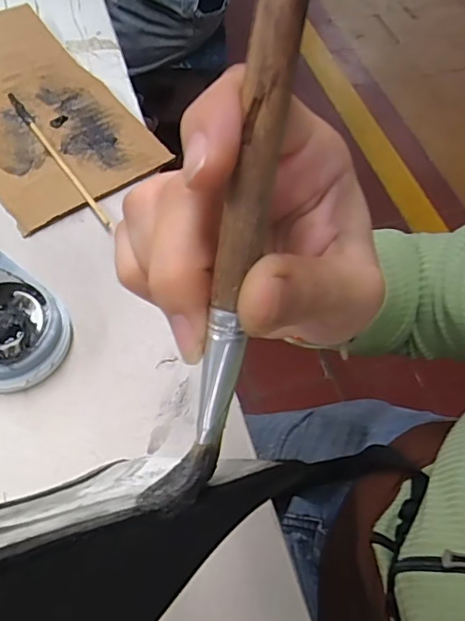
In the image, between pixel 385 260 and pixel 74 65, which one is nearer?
pixel 385 260

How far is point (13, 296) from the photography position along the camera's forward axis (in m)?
0.361

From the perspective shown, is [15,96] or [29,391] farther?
[15,96]

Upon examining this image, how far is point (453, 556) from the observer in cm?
24.3

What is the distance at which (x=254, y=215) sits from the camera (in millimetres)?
124

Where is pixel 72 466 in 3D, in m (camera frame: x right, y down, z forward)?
(-0.104, 0.101, 0.334)

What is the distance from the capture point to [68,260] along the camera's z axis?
16.16 inches

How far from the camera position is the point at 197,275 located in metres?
0.132

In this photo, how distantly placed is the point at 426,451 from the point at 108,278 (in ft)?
0.936

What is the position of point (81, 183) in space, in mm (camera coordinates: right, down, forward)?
(-131, -111, 438)

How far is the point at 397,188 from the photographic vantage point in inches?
63.43

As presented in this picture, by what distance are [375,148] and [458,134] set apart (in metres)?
0.348

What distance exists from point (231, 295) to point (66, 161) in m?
0.376

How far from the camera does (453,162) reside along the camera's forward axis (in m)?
1.739

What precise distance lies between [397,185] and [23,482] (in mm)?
1532

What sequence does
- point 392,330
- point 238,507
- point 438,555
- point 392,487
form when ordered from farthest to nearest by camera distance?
point 392,487
point 392,330
point 438,555
point 238,507

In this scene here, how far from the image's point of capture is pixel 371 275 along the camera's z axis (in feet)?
0.520

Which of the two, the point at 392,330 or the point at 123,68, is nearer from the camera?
the point at 392,330

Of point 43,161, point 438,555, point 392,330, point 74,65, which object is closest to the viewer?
point 438,555

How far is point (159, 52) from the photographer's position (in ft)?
3.052

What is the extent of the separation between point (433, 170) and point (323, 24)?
30.53 inches

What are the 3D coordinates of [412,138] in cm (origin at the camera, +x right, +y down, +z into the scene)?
(62.0, -59.3, 176.7)

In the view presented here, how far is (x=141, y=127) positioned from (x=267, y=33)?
0.394 metres
